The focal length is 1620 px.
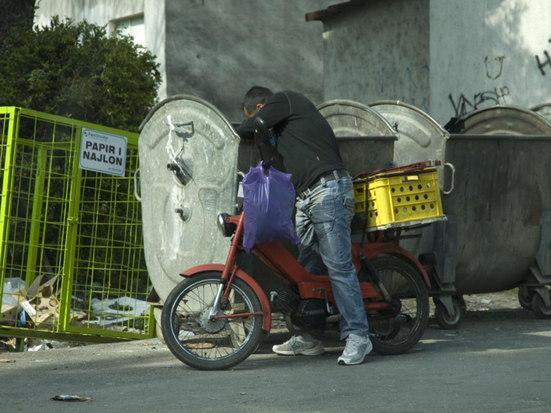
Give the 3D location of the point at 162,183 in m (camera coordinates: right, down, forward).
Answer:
(-0.79, -0.16, 11.31)

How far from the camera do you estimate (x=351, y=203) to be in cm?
997

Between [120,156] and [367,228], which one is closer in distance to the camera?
[367,228]

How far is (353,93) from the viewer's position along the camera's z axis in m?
22.9

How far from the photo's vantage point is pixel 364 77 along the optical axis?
22.5 m

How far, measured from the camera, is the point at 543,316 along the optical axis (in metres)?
13.5

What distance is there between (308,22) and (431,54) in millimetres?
8949

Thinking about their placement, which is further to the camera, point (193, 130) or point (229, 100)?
point (229, 100)

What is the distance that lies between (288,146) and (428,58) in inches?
412

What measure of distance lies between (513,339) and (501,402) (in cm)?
381

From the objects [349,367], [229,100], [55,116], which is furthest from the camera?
[229,100]

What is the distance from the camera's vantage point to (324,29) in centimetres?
2372

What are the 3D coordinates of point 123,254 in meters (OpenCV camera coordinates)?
(-1.24, 0.39, 13.14)

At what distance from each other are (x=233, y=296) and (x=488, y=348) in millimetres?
1889

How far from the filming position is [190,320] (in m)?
10.0

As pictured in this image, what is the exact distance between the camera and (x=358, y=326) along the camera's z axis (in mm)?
9898

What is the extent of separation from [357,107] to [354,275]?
263 cm

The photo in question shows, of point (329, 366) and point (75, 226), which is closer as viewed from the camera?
point (329, 366)

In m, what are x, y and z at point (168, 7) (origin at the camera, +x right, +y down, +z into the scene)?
(-1.71, -3.18, 25.78)

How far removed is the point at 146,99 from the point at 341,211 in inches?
253

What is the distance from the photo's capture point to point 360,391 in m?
8.31

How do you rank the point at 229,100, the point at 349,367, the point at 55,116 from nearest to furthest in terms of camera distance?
the point at 349,367 → the point at 55,116 → the point at 229,100

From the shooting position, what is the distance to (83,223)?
1269 centimetres
